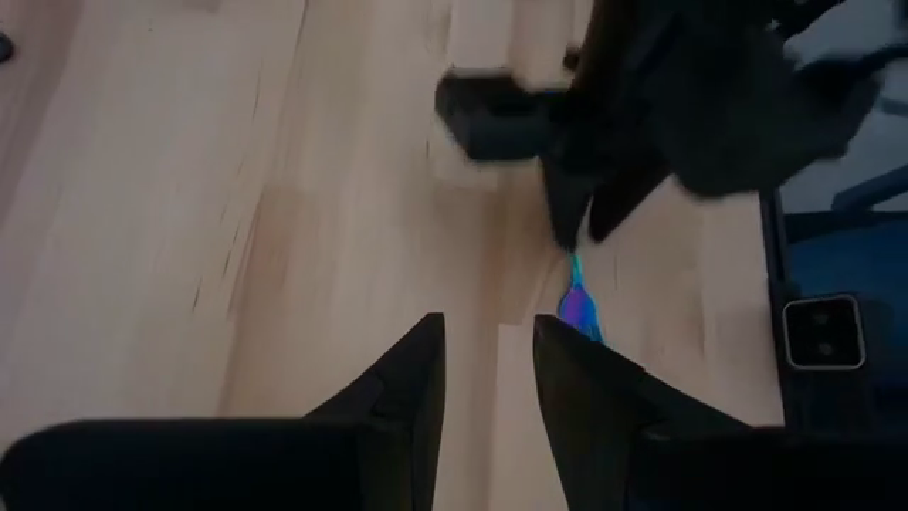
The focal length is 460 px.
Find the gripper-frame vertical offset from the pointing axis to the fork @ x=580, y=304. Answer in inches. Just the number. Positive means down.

2.5

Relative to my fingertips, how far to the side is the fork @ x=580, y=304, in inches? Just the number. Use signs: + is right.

2.5

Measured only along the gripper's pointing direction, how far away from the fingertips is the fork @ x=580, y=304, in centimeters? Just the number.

15.4

